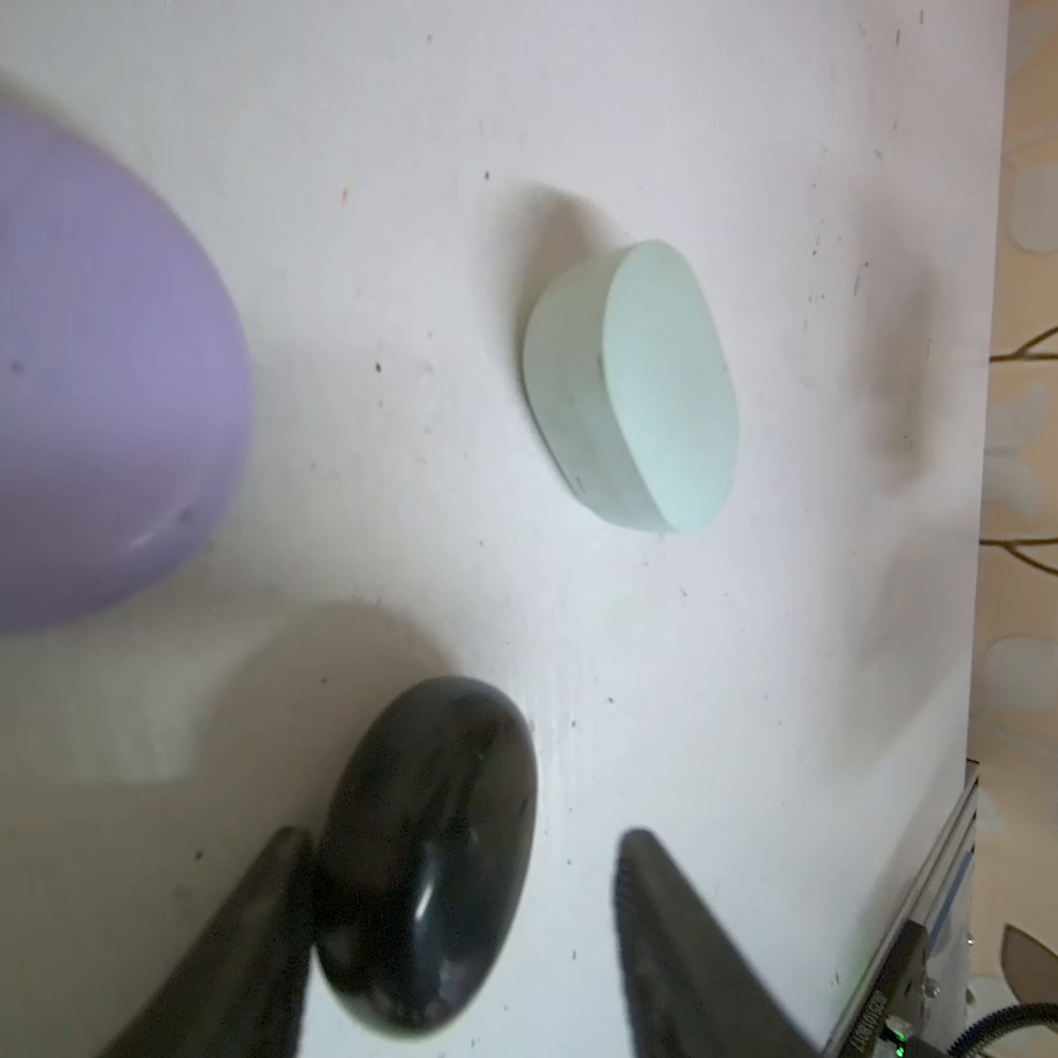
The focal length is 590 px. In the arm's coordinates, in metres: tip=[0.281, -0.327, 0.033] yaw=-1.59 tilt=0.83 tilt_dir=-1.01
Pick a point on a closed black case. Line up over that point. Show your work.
Closed black case: at (427, 860)
Spot straight below the gripper: (462, 869)
Error right in the picture ≈ -0.011 m
Error up in the picture ≈ 0.008 m
Picture right, in the arm's axes = (cos(yaw), sin(yaw)) = (cos(-1.59), sin(-1.59)) = (-0.019, -1.000)
Picture up, in the arm's axes = (-sin(yaw), cos(yaw)) = (1.000, -0.019)
Move = error right × picture right + error up × picture up = -0.011 × (-0.019, -1.000) + 0.008 × (1.000, -0.019) = (0.008, 0.011) m
Goal = tip + move = (0.281, -0.327) + (0.008, 0.011) = (0.289, -0.316) m
Distance to move = √(0.008² + 0.011²) = 0.014 m
Lined up before the move (within 0.02 m)? 0.014 < 0.02, so yes
